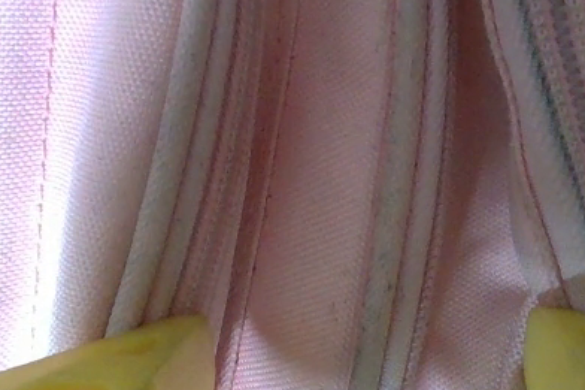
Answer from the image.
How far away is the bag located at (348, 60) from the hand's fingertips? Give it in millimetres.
around 45 millimetres
